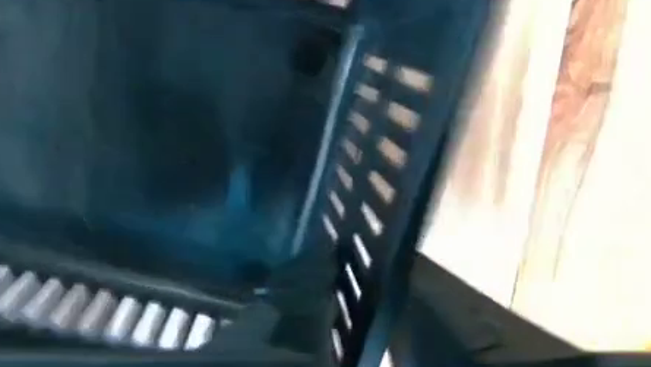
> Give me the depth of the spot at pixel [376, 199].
9.7 centimeters, roughly.
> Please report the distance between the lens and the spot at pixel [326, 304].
Depth: 7.2 centimeters.
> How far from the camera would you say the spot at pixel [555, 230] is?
It's roughly 14.8 centimeters from the lens.
